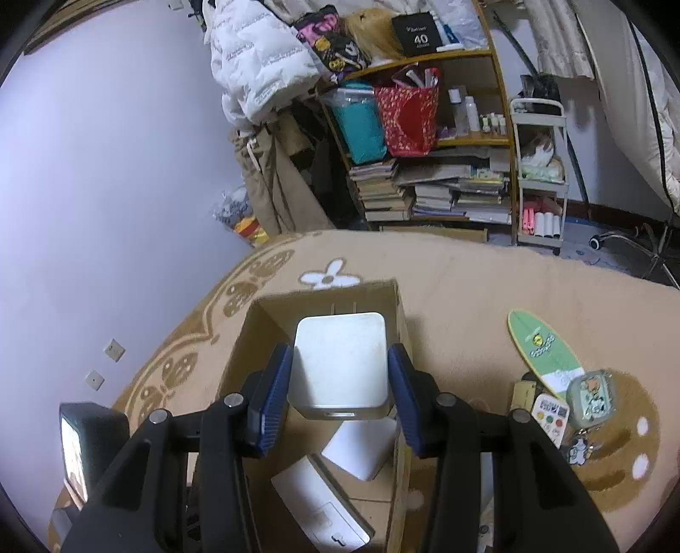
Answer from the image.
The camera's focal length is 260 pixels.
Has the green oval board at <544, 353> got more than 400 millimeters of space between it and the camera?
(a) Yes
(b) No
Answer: b
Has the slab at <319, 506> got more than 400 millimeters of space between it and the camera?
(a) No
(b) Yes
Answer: a
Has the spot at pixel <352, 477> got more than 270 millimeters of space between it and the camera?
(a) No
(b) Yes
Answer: a
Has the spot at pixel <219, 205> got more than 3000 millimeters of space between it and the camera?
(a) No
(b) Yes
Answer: a
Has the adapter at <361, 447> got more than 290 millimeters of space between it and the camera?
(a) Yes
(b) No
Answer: b
